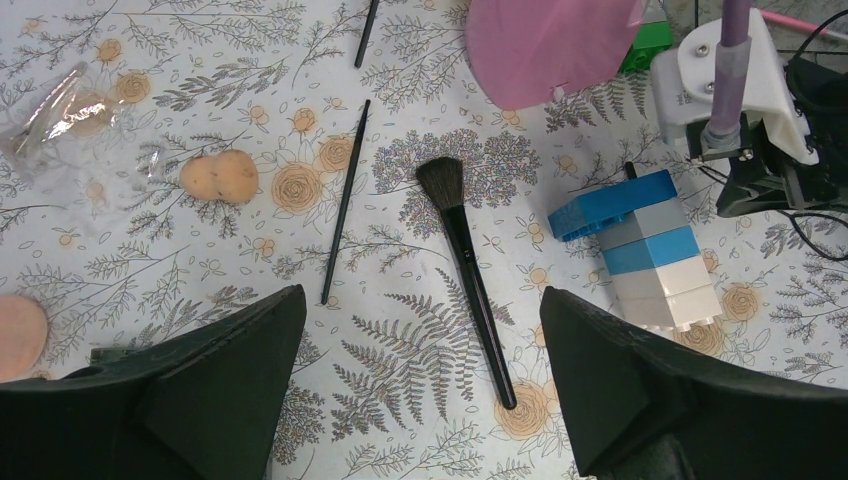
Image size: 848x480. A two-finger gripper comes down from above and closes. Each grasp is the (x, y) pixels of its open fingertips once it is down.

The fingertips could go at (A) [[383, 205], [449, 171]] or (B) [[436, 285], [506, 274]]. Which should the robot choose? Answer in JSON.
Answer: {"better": "B", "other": "finger_hits_object"}

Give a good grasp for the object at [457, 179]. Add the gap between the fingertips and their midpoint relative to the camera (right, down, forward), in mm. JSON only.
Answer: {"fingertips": [[447, 287], [497, 275]], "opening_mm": 39, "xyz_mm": [35, 28, 323]}

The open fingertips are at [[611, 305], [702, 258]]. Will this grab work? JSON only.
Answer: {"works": true}

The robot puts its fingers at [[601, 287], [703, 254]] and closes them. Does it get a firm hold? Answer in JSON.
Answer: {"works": true}

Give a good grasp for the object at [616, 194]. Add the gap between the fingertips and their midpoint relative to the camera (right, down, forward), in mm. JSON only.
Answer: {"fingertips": [[594, 274], [704, 254]], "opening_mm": 80, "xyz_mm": [155, 14, 296]}

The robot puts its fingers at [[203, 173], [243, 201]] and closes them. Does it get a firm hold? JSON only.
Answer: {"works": false, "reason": "too_narrow"}

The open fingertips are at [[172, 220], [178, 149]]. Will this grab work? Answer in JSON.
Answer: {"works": false, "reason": "slips"}

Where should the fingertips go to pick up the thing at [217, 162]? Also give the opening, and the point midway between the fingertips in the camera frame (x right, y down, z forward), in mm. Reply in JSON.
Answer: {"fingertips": [[179, 156], [268, 218]], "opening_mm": 86, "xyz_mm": [-153, -44, 324]}

